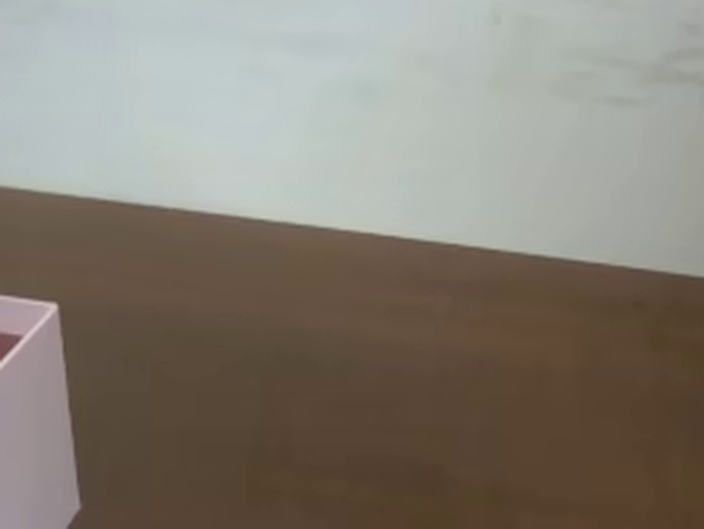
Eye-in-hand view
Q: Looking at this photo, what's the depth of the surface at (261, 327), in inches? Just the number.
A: 19.7
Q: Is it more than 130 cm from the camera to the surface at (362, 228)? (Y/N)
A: N
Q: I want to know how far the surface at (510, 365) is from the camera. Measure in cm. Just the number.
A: 48.1
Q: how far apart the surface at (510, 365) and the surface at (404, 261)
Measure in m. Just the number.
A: 0.138
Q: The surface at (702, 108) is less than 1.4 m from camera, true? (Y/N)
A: Y
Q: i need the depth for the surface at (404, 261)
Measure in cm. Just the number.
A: 59.6
